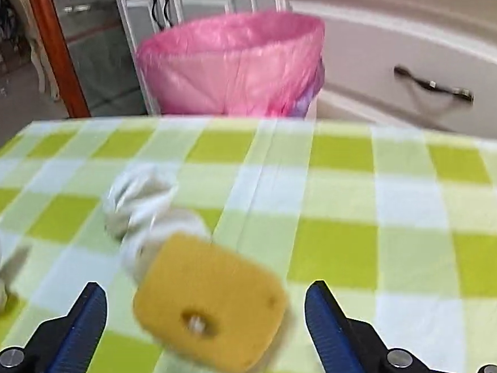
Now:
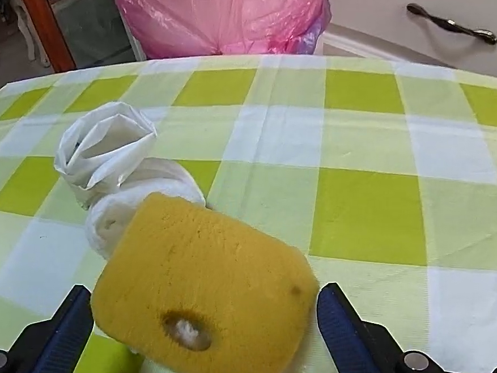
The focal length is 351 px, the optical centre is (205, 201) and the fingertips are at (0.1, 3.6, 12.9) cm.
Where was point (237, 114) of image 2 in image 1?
[238, 171]
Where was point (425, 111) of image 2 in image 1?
[393, 170]
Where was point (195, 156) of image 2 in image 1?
[203, 203]
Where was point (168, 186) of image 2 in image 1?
[185, 227]
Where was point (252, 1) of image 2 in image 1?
[255, 71]
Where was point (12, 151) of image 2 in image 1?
[43, 187]
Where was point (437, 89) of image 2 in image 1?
[406, 150]
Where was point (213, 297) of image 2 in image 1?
[216, 301]
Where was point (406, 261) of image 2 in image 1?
[362, 286]
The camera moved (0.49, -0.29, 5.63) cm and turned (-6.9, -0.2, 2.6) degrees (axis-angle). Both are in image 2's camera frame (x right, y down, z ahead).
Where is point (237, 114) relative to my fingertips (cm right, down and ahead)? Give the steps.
Same point in image 1: (238, 171)
Lens distortion: too large to triangulate
Depth ~ 23.4 cm
Right of the camera ~ 2.2 cm
Down from the camera ~ -6.0 cm
Offset = (right, down, depth) - fingertips = (2.2, -6.0, 23.4) - (0.1, 3.6, 12.9) = (2.1, -9.6, 10.5) cm
Between the fingers? no
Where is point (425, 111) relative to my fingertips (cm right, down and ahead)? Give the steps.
Same point in image 1: (393, 170)
Lens distortion: too large to triangulate
Depth ~ 19.8 cm
Right of the camera ~ 14.9 cm
Down from the camera ~ -6.1 cm
Offset = (right, down, depth) - fingertips = (14.9, -6.1, 19.8) - (0.1, 3.6, 12.9) = (14.8, -9.7, 6.9) cm
Between the fingers? no
